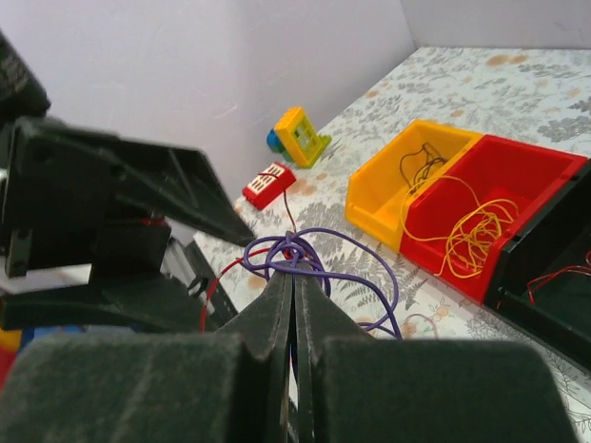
Point (x=526, y=55) has a depth from the camera of 66.9 cm.
Point (x=396, y=22) and point (x=503, y=205) are 60.4 cm apart.
From the camera's viewpoint, the closer of point (x=267, y=221) and point (x=258, y=134) is point (x=267, y=221).
As for point (x=336, y=310) and point (x=503, y=205), the farther away is point (x=503, y=205).
Between point (x=553, y=216) and point (x=396, y=22), the greater distance from the camera belongs to point (x=396, y=22).
